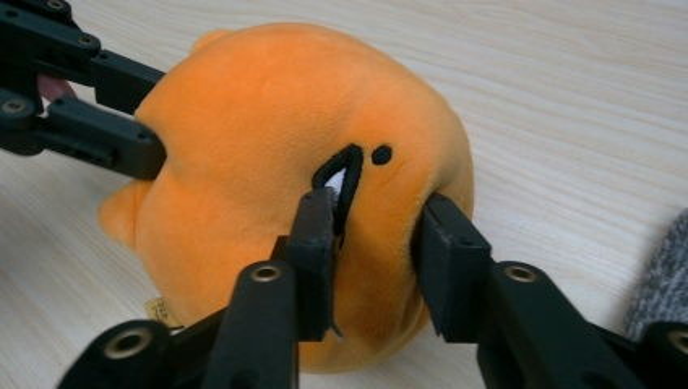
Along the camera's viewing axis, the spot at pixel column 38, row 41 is 134 mm out.
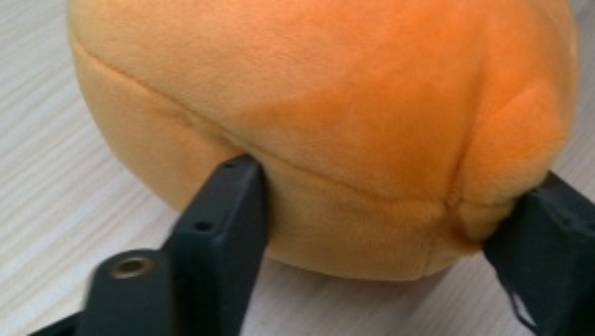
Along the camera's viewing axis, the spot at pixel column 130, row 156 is 108 mm out.
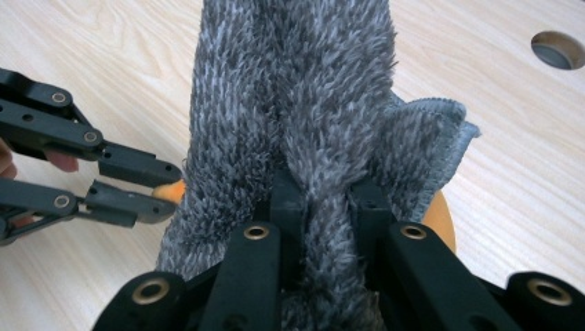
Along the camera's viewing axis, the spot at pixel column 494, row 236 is 211 mm out.
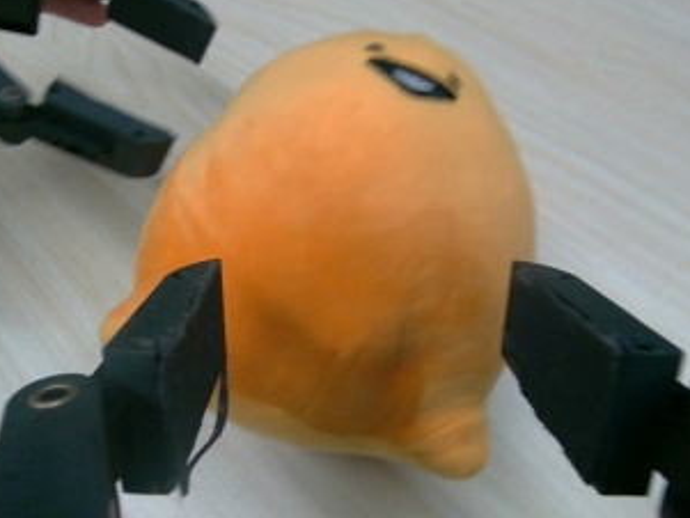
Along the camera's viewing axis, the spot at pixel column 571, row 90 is 282 mm out.
